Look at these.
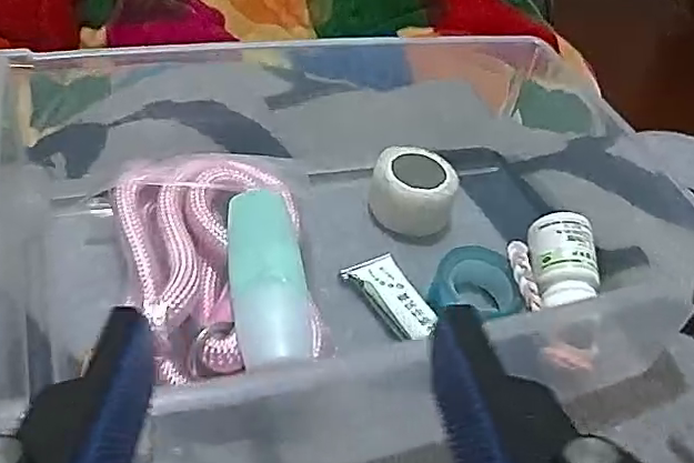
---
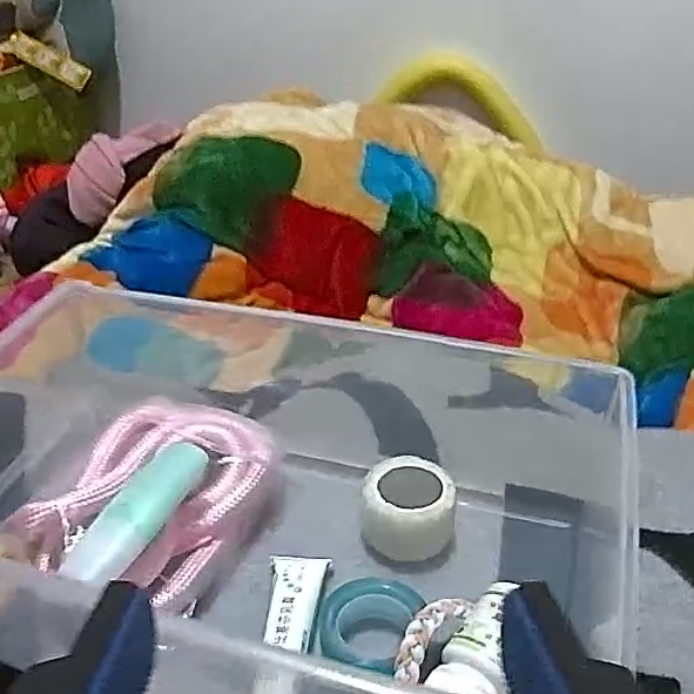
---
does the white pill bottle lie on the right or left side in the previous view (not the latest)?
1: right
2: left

1

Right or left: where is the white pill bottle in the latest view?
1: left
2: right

2

